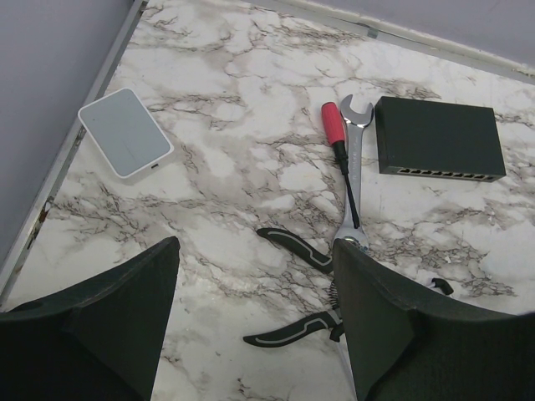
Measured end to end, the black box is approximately 16.0 centimeters.
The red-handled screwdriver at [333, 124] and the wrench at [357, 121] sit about 3.9 centimeters from each other.
